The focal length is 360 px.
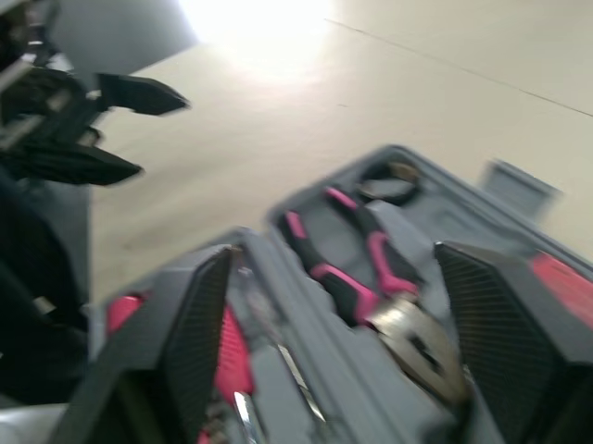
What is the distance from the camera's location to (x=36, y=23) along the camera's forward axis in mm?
232

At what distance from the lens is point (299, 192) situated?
0.269 meters

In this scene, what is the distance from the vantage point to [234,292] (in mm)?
231

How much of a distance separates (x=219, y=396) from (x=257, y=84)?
1.332 ft

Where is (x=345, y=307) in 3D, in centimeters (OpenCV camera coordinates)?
(2.6, 4.6, 19.5)

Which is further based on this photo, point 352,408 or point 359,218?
point 359,218

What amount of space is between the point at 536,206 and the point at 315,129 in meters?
0.217

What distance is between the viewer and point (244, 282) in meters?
0.233

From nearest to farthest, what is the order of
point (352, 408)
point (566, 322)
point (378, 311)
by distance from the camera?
point (566, 322) → point (352, 408) → point (378, 311)

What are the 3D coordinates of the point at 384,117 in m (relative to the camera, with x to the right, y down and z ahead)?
(0.081, -0.099, 0.341)

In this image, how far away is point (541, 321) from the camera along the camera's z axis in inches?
2.43

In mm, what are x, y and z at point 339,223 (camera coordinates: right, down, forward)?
(28, 0, 248)

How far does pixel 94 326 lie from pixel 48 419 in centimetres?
17.8

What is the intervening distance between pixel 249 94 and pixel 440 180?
308mm

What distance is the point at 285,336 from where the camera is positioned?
0.644ft

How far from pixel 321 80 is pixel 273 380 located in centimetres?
36.0

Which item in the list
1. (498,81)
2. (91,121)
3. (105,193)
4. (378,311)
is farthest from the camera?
(105,193)

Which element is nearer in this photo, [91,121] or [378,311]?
[378,311]

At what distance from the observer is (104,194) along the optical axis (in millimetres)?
397

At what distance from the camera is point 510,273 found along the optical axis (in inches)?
2.86

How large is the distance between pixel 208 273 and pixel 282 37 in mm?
602

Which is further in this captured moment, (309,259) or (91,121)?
(91,121)

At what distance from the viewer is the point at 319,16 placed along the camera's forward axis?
615mm
